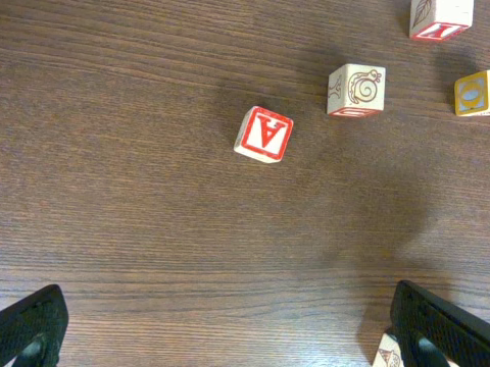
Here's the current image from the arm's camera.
* **the snail-print block seen at (356, 82) - width (centimetres):** 4
* **point-to-point distance the red-faced cube seen at (265, 130)–the snail-print block seen at (356, 82) (centimetres):** 7
